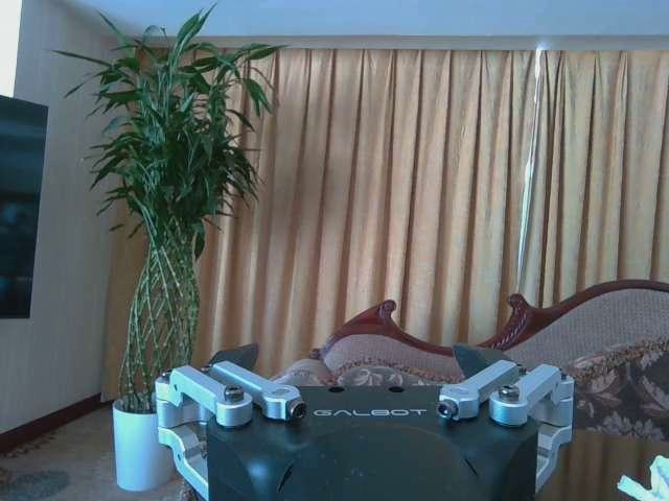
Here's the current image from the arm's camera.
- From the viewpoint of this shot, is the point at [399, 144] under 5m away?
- Yes.
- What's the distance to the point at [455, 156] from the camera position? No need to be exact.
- The distance from the camera to the point at [455, 156] is 2.4m.
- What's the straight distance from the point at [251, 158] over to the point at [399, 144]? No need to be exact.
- The direct distance between the point at [251, 158] and the point at [399, 144] works out to 0.9m.
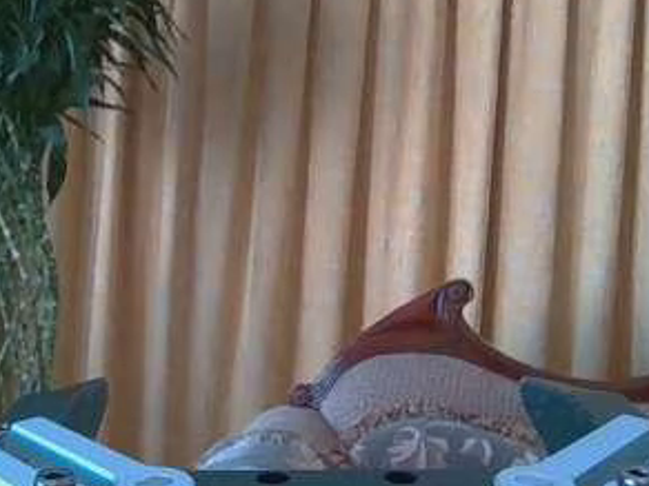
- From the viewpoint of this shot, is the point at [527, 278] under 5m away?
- Yes.
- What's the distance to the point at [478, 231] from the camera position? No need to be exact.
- The distance from the camera to the point at [478, 231] is 2.4m.
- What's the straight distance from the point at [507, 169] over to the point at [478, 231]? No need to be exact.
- The direct distance between the point at [507, 169] and the point at [478, 231] works out to 0.2m.
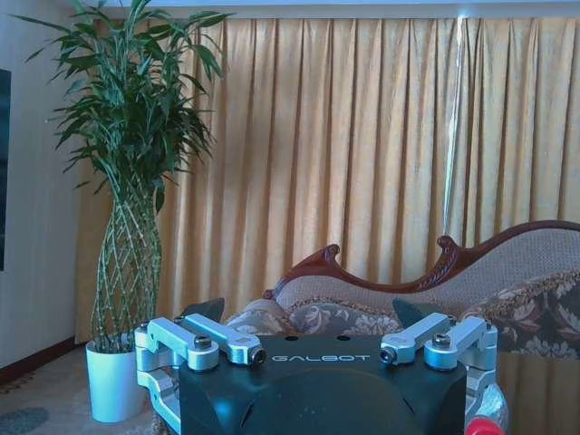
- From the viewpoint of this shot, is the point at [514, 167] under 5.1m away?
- Yes.
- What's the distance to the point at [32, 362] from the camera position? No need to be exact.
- The distance from the camera to the point at [32, 362] is 2.2m.
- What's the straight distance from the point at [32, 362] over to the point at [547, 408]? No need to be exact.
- The direct distance between the point at [32, 362] and the point at [547, 408] works out to 2.7m.
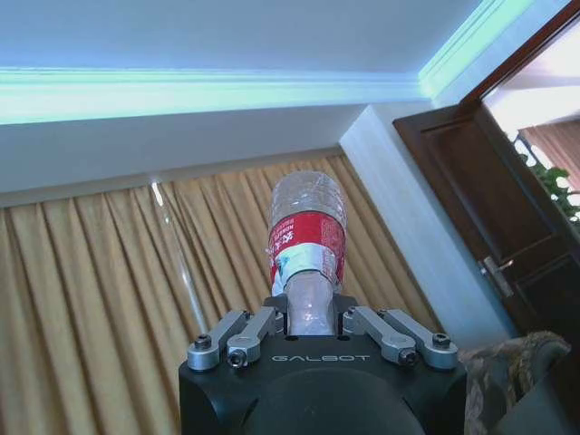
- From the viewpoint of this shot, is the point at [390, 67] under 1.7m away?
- No.
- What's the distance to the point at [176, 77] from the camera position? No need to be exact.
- The distance from the camera to the point at [176, 77] is 1.8m.
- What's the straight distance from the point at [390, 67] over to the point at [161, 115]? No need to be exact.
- The direct distance between the point at [390, 67] and the point at [161, 115] works out to 1.8m.
